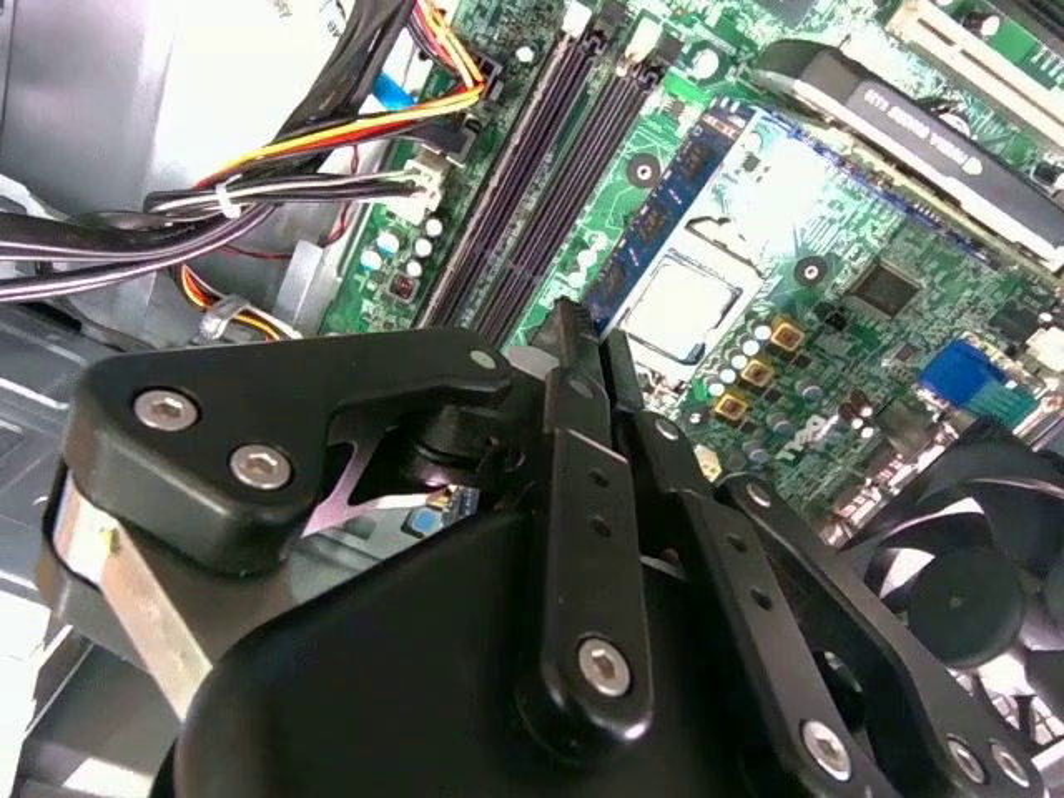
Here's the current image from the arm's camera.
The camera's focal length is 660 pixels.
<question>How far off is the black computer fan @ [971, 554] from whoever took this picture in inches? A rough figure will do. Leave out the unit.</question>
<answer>8</answer>
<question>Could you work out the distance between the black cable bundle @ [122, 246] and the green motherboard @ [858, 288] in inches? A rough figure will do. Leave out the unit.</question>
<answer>10</answer>
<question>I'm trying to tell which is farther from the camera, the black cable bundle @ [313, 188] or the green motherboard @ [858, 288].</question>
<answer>green motherboard</answer>
